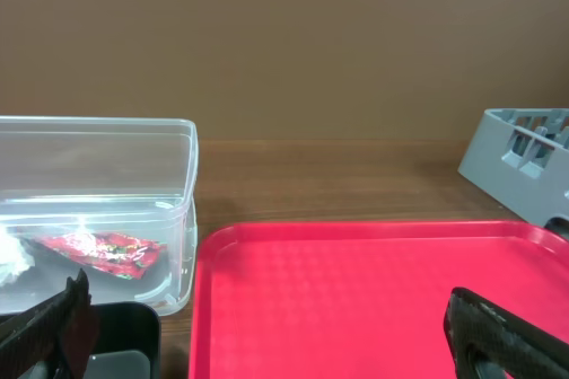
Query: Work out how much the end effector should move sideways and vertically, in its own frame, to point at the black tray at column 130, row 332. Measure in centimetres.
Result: 10.1 centimetres to the left; 14.5 centimetres down
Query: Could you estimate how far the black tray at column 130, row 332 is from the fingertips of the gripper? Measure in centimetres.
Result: About 21.1 centimetres
